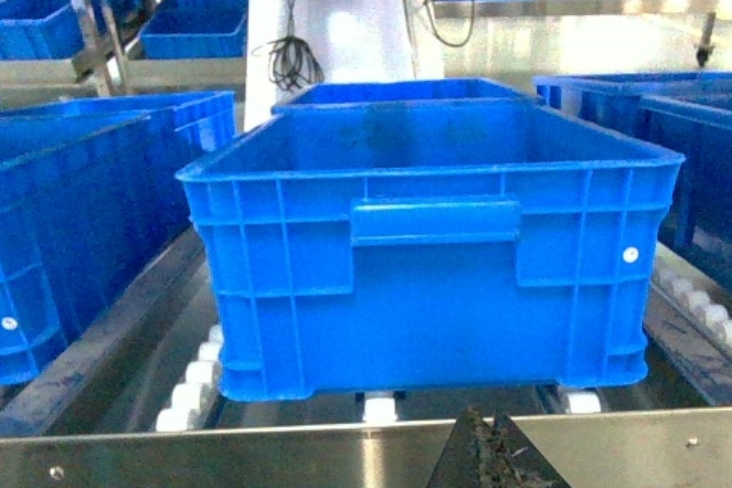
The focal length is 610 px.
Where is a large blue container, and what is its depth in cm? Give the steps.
Pixel: (397, 244)
Opposite edges: (208, 257), (655, 237)
Apparent size = √((655 − 208)² + (257 − 237)²) = 447 px
Physical size ≈ 29.0 cm
Distance from the camera = focal length × physical size ÷ apparent size = 610 × 29.0 ÷ 447 = 39.6 cm
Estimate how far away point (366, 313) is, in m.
0.416
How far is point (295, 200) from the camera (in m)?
0.365
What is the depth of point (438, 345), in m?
0.429
